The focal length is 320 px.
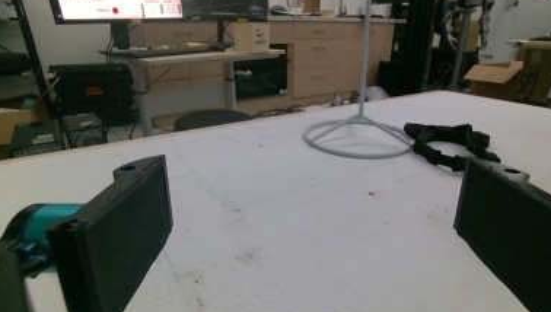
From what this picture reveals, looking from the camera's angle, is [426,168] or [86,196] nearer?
[86,196]

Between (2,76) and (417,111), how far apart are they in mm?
2869

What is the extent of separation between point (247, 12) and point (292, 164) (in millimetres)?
1814

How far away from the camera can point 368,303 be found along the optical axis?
0.17m

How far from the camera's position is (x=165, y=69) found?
2409 mm

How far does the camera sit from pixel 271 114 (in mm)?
2906

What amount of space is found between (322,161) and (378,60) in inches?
127.24

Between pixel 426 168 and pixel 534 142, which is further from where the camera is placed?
pixel 534 142

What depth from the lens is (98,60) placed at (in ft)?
8.55

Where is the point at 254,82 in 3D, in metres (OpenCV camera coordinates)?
(-0.190, -0.664, 2.859)

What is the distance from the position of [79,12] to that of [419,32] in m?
2.25

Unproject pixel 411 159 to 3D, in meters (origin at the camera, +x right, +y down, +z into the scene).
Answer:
(0.149, 0.004, 0.342)

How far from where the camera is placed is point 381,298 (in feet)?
0.56

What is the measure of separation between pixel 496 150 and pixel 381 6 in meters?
3.28

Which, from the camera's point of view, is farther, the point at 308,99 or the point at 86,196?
the point at 308,99

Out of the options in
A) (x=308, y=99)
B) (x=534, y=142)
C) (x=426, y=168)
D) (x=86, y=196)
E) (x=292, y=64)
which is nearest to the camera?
(x=86, y=196)

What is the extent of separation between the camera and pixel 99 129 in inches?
59.99

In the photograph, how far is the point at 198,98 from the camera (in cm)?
201.5

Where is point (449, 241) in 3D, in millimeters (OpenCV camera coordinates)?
(119, 58, 213)

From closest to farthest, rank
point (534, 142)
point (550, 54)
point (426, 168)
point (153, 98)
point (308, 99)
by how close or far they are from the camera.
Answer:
1. point (426, 168)
2. point (534, 142)
3. point (153, 98)
4. point (550, 54)
5. point (308, 99)

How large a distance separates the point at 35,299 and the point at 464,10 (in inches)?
140.02

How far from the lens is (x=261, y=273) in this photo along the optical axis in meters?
0.19

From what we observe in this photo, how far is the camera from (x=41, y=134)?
52.03 inches
